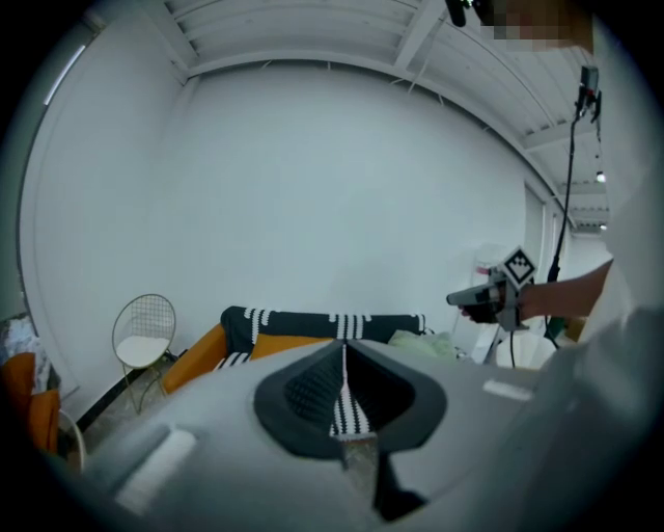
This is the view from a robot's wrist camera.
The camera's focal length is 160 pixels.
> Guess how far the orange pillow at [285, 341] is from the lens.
About 109.3cm from the camera.
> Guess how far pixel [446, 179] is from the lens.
About 121.7cm from the camera.
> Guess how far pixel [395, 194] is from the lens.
About 119.0cm from the camera.
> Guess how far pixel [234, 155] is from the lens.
About 97.9cm from the camera.
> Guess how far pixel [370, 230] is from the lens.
About 121.3cm from the camera.
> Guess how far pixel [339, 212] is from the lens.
About 116.5cm from the camera.
